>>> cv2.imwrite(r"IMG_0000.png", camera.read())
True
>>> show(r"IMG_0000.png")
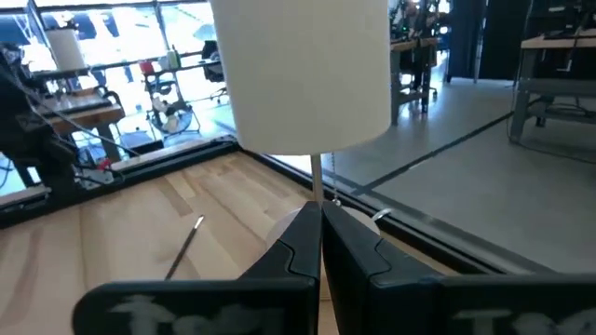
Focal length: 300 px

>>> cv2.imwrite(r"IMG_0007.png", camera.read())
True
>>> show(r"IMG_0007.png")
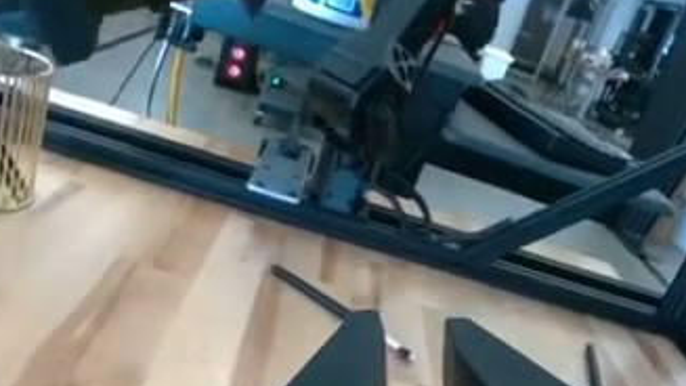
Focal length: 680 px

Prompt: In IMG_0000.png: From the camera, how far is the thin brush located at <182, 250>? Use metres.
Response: approximately 0.42 m

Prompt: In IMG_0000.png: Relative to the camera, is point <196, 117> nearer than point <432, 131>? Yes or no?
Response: no

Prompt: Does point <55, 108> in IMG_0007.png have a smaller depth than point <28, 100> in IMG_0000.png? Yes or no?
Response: no

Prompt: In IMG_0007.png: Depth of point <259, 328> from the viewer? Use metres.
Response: approximately 0.45 m

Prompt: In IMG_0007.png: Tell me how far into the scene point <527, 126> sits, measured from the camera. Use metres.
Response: approximately 1.01 m

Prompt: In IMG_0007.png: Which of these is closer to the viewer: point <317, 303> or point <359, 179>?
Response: point <317, 303>

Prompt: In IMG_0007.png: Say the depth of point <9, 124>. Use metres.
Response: approximately 0.48 m

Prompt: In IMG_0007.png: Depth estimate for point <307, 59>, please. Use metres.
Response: approximately 0.90 m

